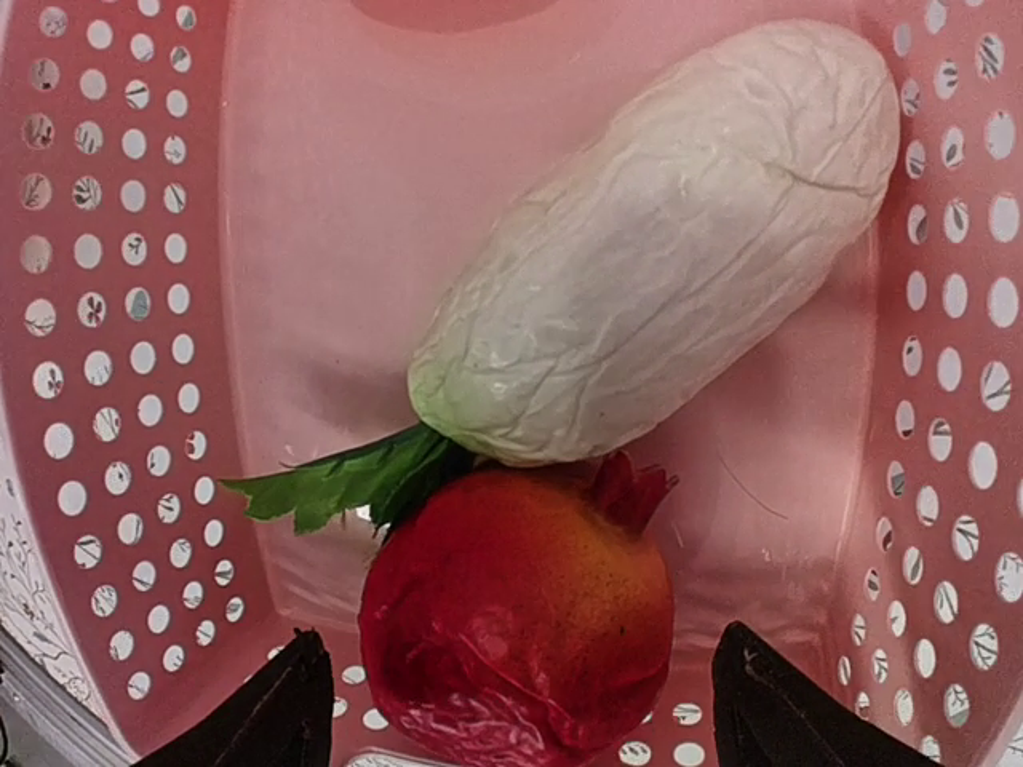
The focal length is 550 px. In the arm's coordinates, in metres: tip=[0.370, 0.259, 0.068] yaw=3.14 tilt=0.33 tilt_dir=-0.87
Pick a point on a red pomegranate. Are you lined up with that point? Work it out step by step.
Red pomegranate: at (517, 615)
Spot straight below the gripper: (521, 659)
Gap right in the image ≈ 0.000 m
Gap up in the image ≈ 0.011 m
Image right, in the arm's axes = (cos(yaw), sin(yaw)) = (cos(3.14), sin(3.14)) = (-1.000, 0.002)
Image up, in the arm's axes = (-sin(yaw), cos(yaw)) = (-0.002, -1.000)
Move = gap right × image right + gap up × image up = 0.000 × (-1.000, 0.002) + 0.011 × (-0.002, -1.000) = (0.000, -0.011) m
Goal = tip + move = (0.370, 0.259) + (0.000, -0.011) = (0.370, 0.248) m
Distance to move = √(0.000² + (-0.011)²) = 0.011 m
Lined up (within 0.02 m)? 0.011 < 0.02, so yes
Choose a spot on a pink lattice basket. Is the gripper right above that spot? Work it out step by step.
Pink lattice basket: at (253, 184)
Spot straight below the gripper: (521, 659)
Gap right in the image ≈ -0.092 m
Gap up in the image ≈ 0.103 m
Image right, in the arm's axes = (cos(yaw), sin(yaw)) = (cos(3.14), sin(3.14)) = (-1.000, 0.002)
Image up, in the arm's axes = (-sin(yaw), cos(yaw)) = (-0.002, -1.000)
Move = gap right × image right + gap up × image up = -0.092 × (-1.000, 0.002) + 0.103 × (-0.002, -1.000) = (0.092, -0.103) m
Goal = tip + move = (0.370, 0.259) + (0.092, -0.103) = (0.462, 0.156) m
Distance to move = √(0.092² + (-0.103)²) = 0.138 m
Lined up (within 0.02 m)? 0.138 ≥ 0.02, so no
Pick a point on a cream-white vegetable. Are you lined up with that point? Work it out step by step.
Cream-white vegetable: at (673, 243)
Spot straight below the gripper: (521, 659)
Gap right in the image ≈ 0.025 m
Gap up in the image ≈ 0.074 m
Image right, in the arm's axes = (cos(yaw), sin(yaw)) = (cos(3.14), sin(3.14)) = (-1.000, 0.002)
Image up, in the arm's axes = (-sin(yaw), cos(yaw)) = (-0.002, -1.000)
Move = gap right × image right + gap up × image up = 0.025 × (-1.000, 0.002) + 0.074 × (-0.002, -1.000) = (-0.025, -0.074) m
Goal = tip + move = (0.370, 0.259) + (-0.025, -0.074) = (0.345, 0.185) m
Distance to move = √((-0.025)² + (-0.074)²) = 0.078 m
Lined up (within 0.02 m)? 0.078 ≥ 0.02, so no
